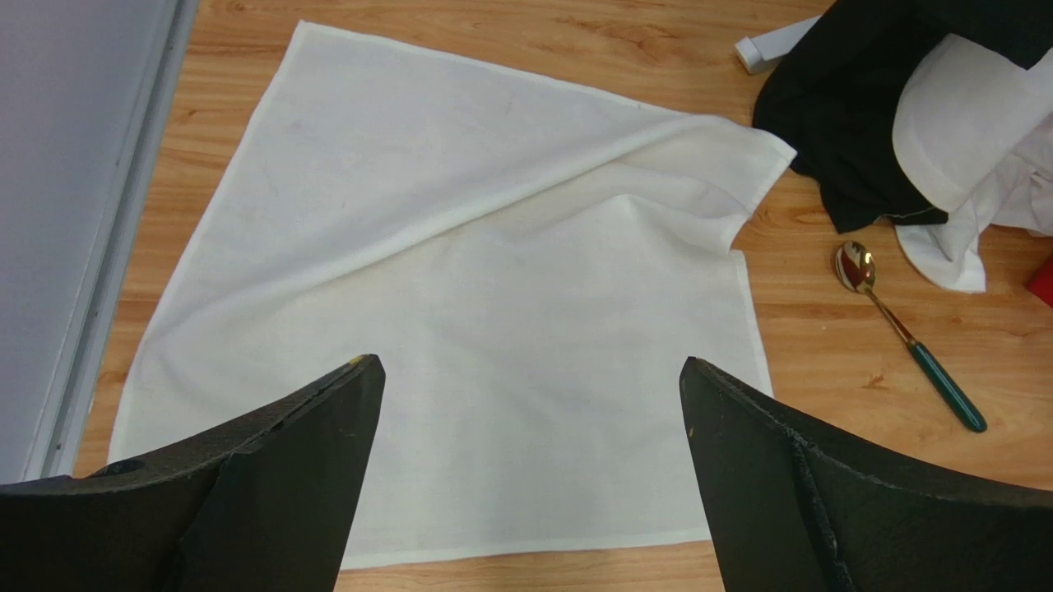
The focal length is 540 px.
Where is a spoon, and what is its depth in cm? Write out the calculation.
Position in the image: (853, 260)
Endpoints: (841, 246), (963, 423)
Size in the image = sqrt((963 - 841)^2 + (423 - 246)^2) = 215 px
True size ≈ 17.5 cm
Distance = focal length * true size / size in the image = 540 * 17.5 / 215 = 44.0 cm
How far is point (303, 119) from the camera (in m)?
0.461
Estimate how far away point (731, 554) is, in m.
0.111
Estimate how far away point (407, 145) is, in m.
0.465
